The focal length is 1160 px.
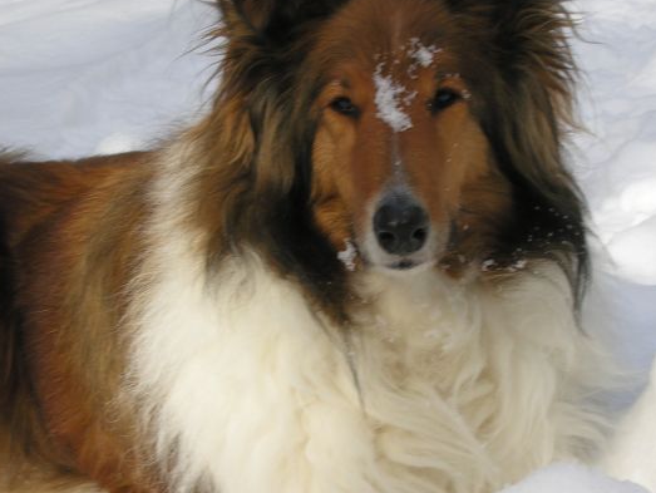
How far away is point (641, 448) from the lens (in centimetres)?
254

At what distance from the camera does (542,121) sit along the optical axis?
9.40 feet

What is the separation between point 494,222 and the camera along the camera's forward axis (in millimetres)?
2826

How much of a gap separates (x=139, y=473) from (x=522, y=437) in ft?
3.45

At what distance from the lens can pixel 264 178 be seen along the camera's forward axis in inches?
109

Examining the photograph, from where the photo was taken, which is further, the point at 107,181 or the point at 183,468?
the point at 107,181

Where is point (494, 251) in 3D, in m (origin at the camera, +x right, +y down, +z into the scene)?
(0.40, 0.01, 2.82)

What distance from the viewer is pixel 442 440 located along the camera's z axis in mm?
2811

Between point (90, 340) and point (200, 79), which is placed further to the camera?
point (200, 79)

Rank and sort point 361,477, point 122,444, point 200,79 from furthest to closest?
1. point 200,79
2. point 122,444
3. point 361,477

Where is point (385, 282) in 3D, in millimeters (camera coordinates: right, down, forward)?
(133, 85, 2720)

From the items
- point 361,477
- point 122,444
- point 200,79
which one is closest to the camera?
point 361,477

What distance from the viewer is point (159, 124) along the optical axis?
15.8 feet

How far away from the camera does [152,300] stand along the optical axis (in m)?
3.00

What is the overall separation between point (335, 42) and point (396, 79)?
0.20 m

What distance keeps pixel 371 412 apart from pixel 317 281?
0.34 m

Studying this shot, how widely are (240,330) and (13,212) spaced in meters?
1.30

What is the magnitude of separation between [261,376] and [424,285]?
0.44m

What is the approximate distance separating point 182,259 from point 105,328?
0.44 m

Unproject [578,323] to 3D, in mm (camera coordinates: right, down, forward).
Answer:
(613, 188, 2898)

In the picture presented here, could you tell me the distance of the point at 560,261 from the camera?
2.83 m

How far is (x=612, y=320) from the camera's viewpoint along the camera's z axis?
308 cm

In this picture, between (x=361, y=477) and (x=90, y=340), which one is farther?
(x=90, y=340)
